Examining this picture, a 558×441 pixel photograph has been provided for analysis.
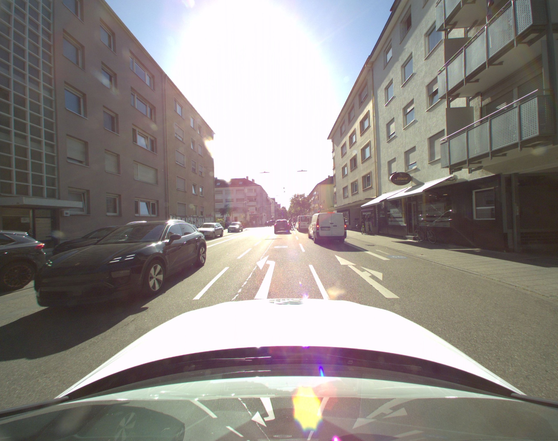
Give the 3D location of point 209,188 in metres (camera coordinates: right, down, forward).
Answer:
(-10.97, -4.57, 31.29)

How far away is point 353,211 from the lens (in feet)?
82.9

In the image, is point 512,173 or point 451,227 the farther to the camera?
point 451,227

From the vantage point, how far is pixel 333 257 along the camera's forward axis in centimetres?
798

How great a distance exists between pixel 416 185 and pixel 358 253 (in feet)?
20.9

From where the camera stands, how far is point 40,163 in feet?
32.2

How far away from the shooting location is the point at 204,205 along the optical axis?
28886 millimetres

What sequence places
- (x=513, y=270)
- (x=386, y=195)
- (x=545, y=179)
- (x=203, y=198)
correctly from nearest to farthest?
(x=513, y=270), (x=545, y=179), (x=386, y=195), (x=203, y=198)

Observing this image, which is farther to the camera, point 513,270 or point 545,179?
point 545,179

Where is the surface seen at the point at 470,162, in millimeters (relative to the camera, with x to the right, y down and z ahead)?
(6534, -1968, 7272)

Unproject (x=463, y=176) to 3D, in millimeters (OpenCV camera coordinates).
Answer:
(7877, -1850, 9126)

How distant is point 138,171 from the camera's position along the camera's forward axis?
16.5 m

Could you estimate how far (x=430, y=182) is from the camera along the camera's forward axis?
10804mm

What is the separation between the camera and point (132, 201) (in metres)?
15.4

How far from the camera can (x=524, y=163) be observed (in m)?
6.74

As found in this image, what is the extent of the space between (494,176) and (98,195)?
19694 mm

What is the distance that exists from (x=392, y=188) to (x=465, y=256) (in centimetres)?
874

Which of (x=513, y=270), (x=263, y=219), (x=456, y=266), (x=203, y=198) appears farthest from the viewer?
(x=263, y=219)

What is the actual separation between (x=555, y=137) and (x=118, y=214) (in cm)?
2050

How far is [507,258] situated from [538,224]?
2.36 metres

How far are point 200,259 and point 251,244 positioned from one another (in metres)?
5.75

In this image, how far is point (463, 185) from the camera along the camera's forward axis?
908 centimetres
